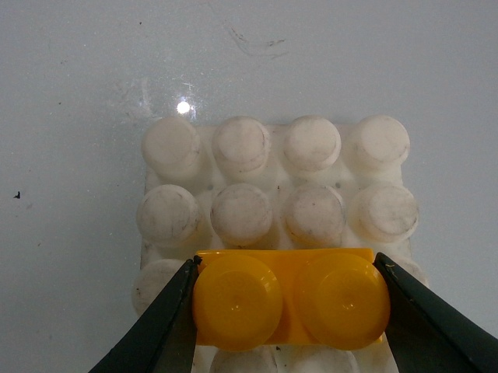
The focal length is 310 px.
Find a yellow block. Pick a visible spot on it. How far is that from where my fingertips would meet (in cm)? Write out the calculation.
Where the fingertips would meet: pixel (276, 256), depth ≈ 10.2 cm
Yellow block: pixel (320, 295), depth ≈ 8.2 cm
Forward = object depth - fingertip depth = 8.2 - 10.2 = -2.0 cm
Right of the fingertips ≈ 1.0 cm
Down from the fingertips ≈ 0.6 cm
Straight-line distance = √(forward² + right² + down²) = √((-2.0)² + 1.0² + 0.6²) = 2.3 cm
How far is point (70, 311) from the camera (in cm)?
14.9
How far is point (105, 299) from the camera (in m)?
0.151
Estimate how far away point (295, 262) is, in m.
0.095
